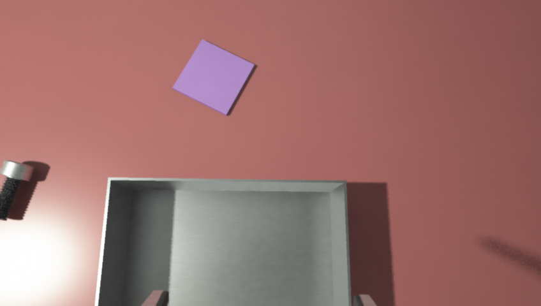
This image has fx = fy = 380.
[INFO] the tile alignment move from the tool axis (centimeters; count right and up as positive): (-6.6, 7.7)
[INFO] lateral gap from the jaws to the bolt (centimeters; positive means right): -28.4
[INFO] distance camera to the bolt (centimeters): 42.8
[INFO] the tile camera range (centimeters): 48.7
